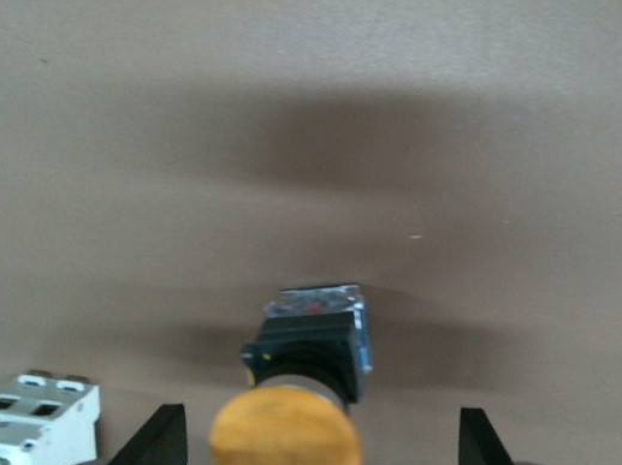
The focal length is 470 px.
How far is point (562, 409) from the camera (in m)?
0.198
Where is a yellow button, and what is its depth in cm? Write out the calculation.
Location: (286, 453)
Edge pixels: (212, 451), (360, 451)
Apparent span = 360 - 212 = 148 px
True span ≈ 3.8 cm
Distance from the camera = focal length · true span / apparent span = 470 · 3.8 / 148 = 12.1 cm
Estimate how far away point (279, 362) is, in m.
0.143
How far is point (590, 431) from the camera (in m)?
0.201
